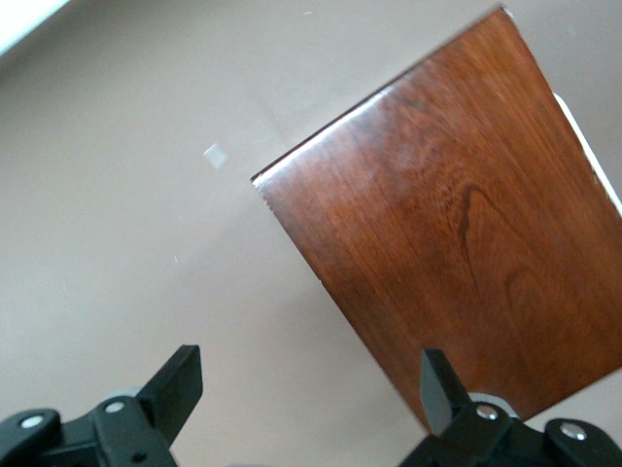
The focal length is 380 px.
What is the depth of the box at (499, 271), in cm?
35.7
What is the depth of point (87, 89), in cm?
52.5
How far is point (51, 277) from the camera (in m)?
0.572
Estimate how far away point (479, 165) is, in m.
0.326
